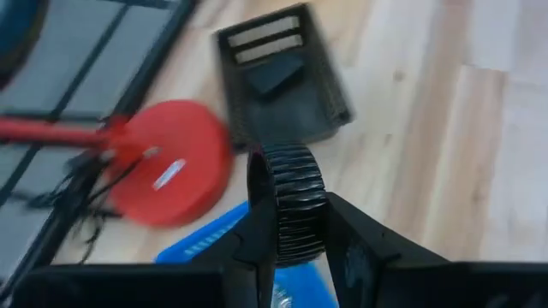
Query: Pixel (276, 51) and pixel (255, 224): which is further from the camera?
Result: pixel (276, 51)
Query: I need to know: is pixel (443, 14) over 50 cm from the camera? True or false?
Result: False.
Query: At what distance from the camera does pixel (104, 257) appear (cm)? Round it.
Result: 30
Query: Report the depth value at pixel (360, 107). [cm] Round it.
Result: 30
